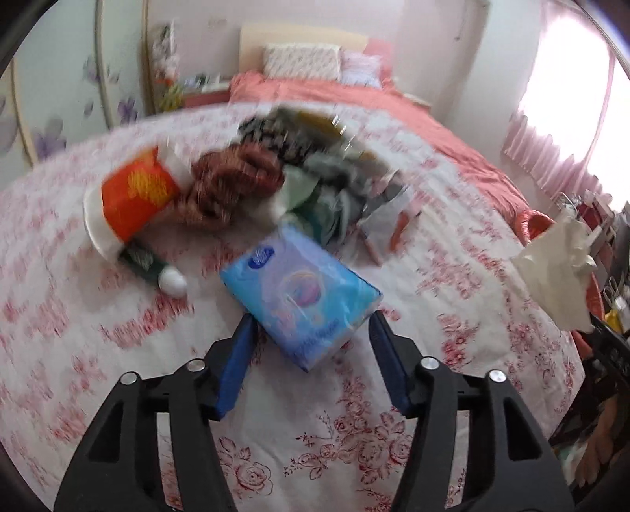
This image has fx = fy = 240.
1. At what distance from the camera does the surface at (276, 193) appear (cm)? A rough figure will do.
15 cm
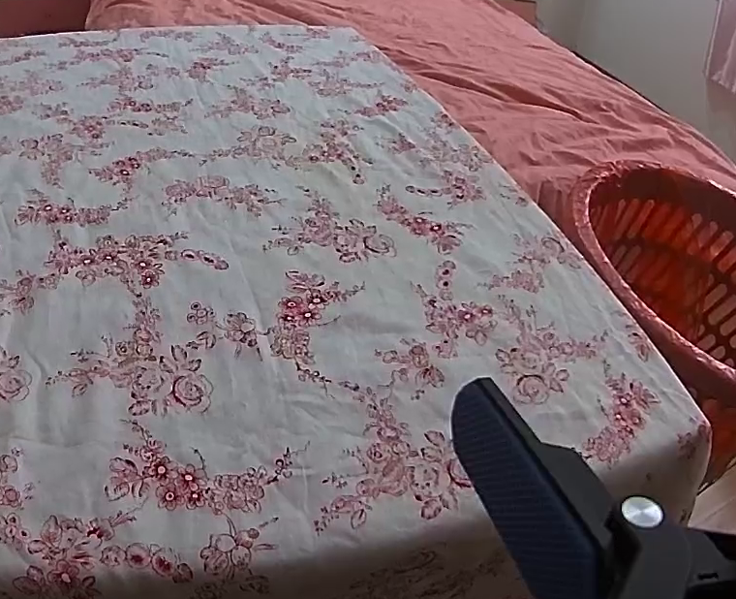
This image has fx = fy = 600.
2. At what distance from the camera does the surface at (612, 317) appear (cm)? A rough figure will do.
32 cm
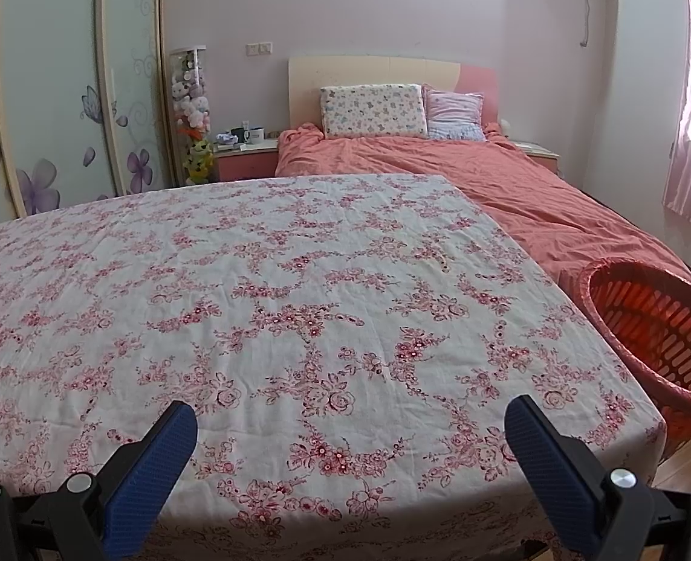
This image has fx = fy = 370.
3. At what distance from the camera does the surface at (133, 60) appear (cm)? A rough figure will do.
165 cm
